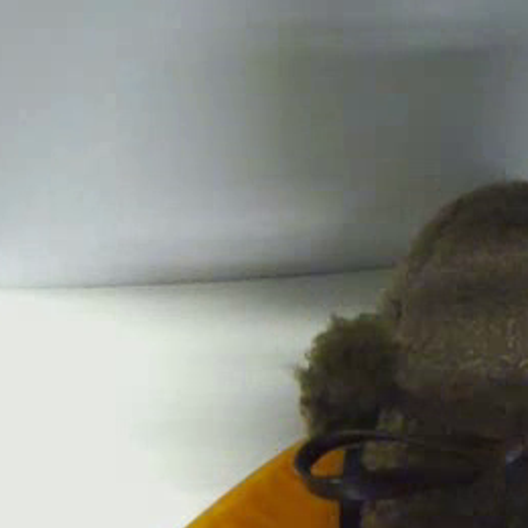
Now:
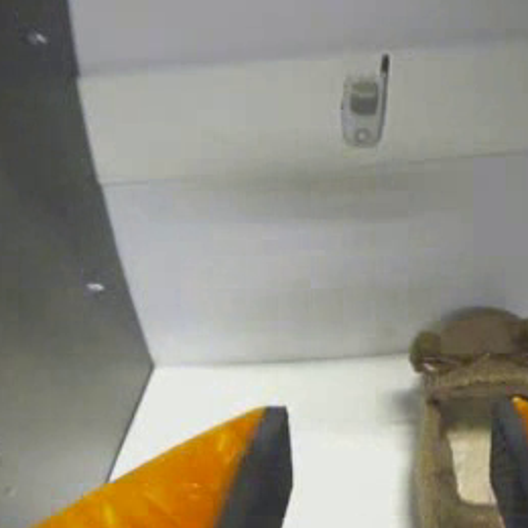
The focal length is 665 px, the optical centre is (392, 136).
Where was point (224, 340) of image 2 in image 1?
[63, 248]
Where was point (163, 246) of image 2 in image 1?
out of view
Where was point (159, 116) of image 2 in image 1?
out of view
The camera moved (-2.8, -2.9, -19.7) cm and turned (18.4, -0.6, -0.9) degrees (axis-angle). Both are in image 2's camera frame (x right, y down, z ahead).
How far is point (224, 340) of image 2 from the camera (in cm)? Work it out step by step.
Same point in image 1: (63, 248)
Lens distortion: too large to triangulate
Depth by eye ≈ 42.3 cm
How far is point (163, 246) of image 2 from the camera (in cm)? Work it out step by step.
Same point in image 1: out of view, so can't triangulate
Depth by eye ≈ 39.9 cm
